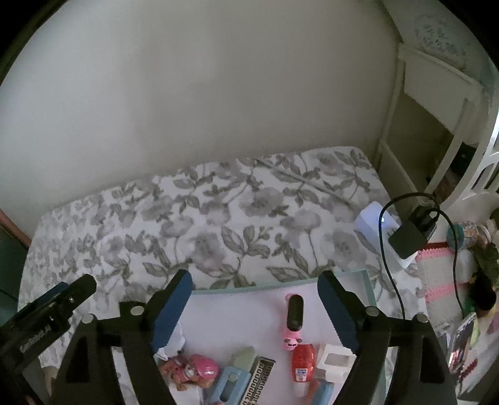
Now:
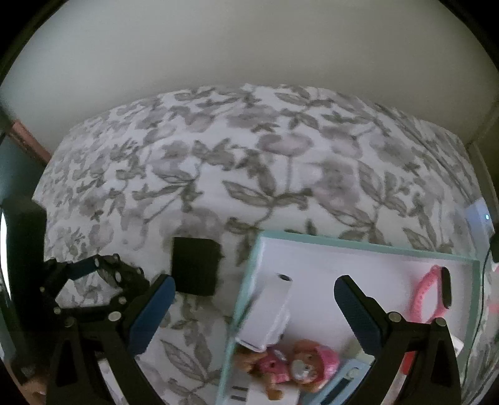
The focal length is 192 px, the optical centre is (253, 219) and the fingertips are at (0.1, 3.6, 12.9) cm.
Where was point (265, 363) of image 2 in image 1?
[173, 368]
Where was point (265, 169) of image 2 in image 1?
[162, 251]
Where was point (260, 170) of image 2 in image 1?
[160, 252]
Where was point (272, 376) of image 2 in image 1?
[177, 376]
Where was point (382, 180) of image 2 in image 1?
[241, 236]
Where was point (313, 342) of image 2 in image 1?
[199, 354]
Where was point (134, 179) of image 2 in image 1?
[95, 267]
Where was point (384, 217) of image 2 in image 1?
[246, 264]
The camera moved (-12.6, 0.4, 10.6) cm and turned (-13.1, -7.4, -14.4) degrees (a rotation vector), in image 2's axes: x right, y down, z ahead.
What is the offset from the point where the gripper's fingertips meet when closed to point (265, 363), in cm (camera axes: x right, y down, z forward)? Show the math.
Same point in image 1: (173, 368)
Lens distortion: too large to triangulate
Estimated depth: about 11.9 cm
Right of the camera: about 1.0 cm
Down from the camera: about 11.3 cm
Offset = (right, down, depth) - fingertips = (1.0, 11.3, 11.9) - (0.1, 3.6, 12.9) = (0.9, 7.7, -1.0) cm
Would the fingertips close on that exact spot? no
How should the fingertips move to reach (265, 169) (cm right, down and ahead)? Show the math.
Same point in image 1: (162, 251)
Lens distortion: too large to triangulate
Estimated depth: about 20.5 cm
Right of the camera: about 1.3 cm
Down from the camera: about -5.5 cm
Offset = (right, down, depth) - fingertips = (1.3, -5.5, 20.5) - (0.1, 3.6, 12.9) = (1.2, -9.1, 7.6) cm
Would the fingertips close on that exact spot? no
